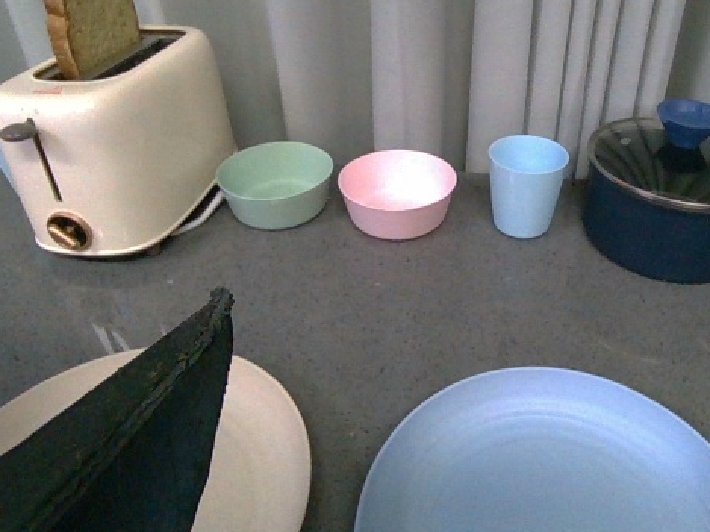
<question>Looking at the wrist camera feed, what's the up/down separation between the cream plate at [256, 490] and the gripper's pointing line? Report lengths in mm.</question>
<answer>down by 259 millimetres</answer>
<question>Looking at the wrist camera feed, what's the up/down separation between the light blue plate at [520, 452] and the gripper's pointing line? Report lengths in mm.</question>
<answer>down by 268 millimetres</answer>
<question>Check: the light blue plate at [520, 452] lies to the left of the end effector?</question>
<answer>nope</answer>
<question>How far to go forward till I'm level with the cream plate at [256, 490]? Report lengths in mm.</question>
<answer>roughly 136 millimetres</answer>
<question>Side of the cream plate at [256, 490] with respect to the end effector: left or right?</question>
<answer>left</answer>
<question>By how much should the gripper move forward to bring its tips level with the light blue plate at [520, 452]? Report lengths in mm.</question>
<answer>roughly 168 millimetres</answer>
